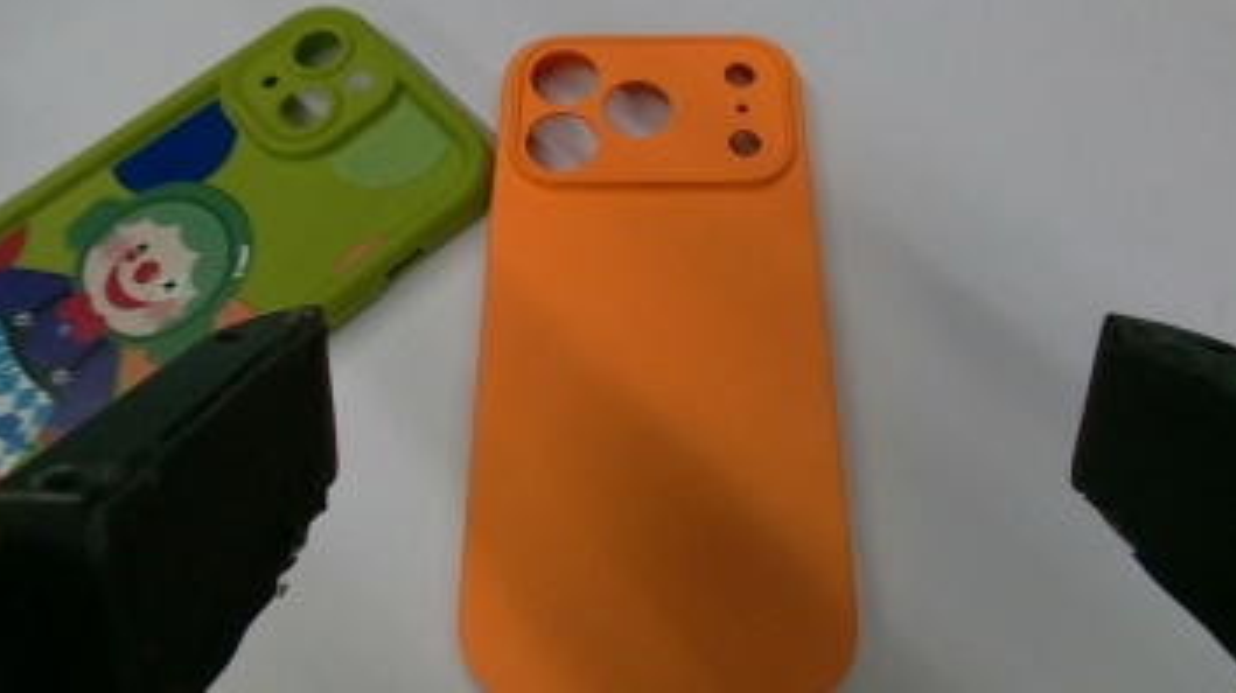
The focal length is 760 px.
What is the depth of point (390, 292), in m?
0.179
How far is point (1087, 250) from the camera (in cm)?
17.8
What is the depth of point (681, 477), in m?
0.151
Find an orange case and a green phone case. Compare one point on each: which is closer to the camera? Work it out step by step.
Orange case: at (660, 565), depth ≈ 14.4 cm
Green phone case: at (274, 194), depth ≈ 17.8 cm
Compare the depths: 14.4 < 17.8
Closer to the camera: orange case
